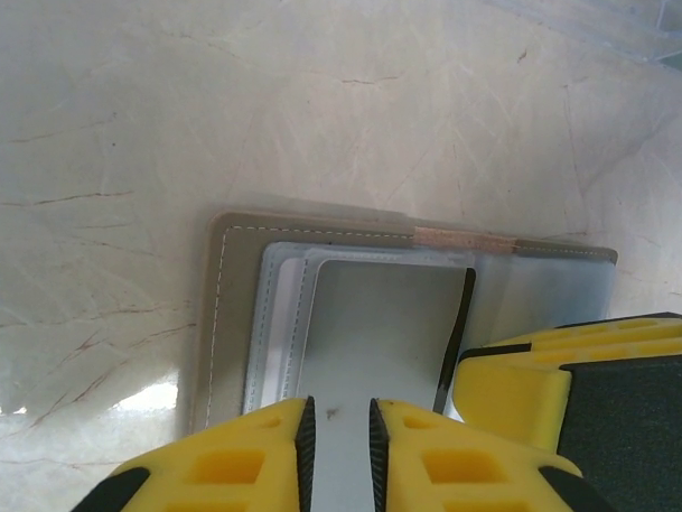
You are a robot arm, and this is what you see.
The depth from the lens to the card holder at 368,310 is 119 millimeters.
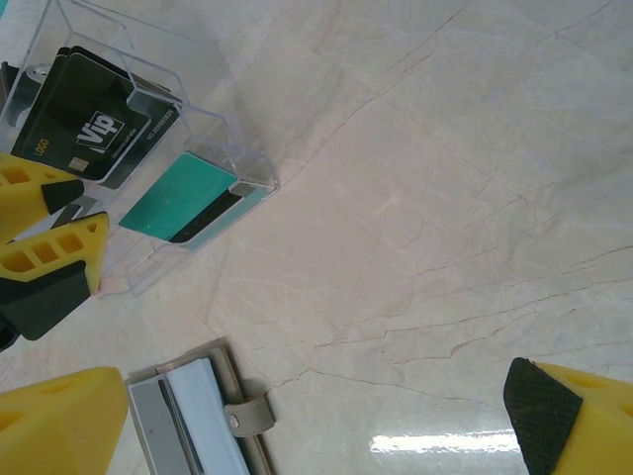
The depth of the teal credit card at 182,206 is 238 millimeters.
